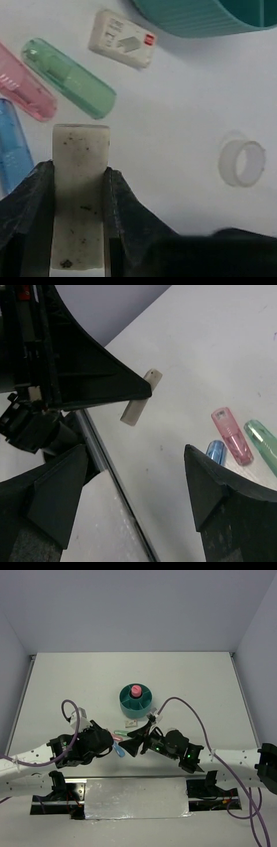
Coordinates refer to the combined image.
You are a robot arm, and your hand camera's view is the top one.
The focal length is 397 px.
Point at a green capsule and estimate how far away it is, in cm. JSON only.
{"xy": [67, 77], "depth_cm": 29.9}
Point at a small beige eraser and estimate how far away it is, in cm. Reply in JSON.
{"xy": [81, 190], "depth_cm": 14.4}
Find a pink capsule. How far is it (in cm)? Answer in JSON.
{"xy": [4, 71], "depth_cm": 27.2}
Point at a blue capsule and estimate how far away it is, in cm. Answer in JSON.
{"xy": [7, 144], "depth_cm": 27.8}
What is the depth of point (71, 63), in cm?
30.1
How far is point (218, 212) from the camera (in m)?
0.42
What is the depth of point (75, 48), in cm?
31.3
